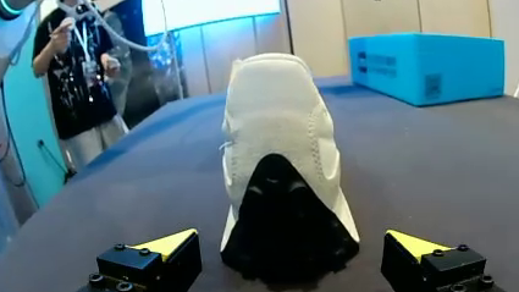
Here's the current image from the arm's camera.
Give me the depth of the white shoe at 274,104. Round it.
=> Roughly 5 in from the viewpoint.
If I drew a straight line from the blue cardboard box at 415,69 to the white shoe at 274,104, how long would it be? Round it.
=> Looks like 16 in.
